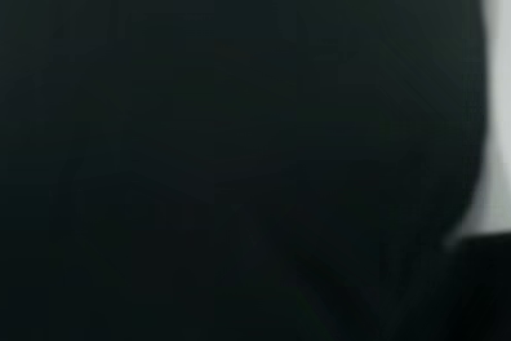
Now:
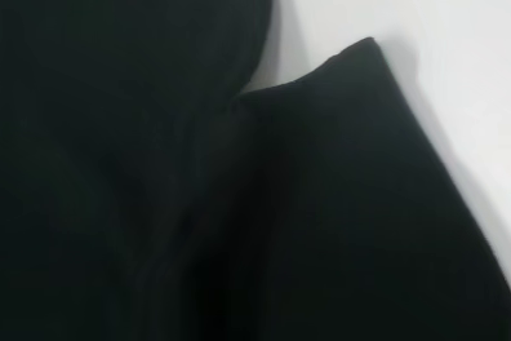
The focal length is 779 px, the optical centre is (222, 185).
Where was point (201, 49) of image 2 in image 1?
[415, 188]
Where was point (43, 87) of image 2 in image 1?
[268, 203]
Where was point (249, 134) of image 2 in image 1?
[459, 270]
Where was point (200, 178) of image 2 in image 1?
[413, 303]
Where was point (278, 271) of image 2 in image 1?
out of view
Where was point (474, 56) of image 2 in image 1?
out of view
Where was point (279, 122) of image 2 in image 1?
[486, 261]
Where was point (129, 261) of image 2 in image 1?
out of view
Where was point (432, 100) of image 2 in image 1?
out of view
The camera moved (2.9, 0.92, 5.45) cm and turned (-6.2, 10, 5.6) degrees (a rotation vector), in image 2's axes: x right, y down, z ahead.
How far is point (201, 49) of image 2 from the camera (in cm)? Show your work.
Match in image 1: (415, 188)
Lens distortion: small
With the camera's turn undone = (415, 188) rotated by (6.2, -10, -5.6) degrees = (271, 92)
Parallax in x = 271 - 201 = 70 px
Pixels from centre = 271 - 222 = 49 px
Depth = (focal length * move right - pixels from centre * move ahead) / parallax = (779 * 2.9 - 49 * 5.45) / 70 = (2259.1 - 267.05) / 70 = 1992.05 / 70 = 28.5 cm
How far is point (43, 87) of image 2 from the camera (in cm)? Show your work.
Match in image 1: (268, 203)
Lens distortion: small
With the camera's turn undone = (268, 203) rotated by (6.2, -10, -5.6) degrees = (129, 120)
Parallax in x = 129 - 43 = 86 px
Pixels from centre = 129 - 222 = -93 px
Depth = (focal length * move right - pixels from centre * move ahead) / parallax = (779 * 2.9 - (-93) * 5.45) / 86 = (2259.1 - (-506.85)) / 86 = 2765.95 / 86 = 32.2 cm
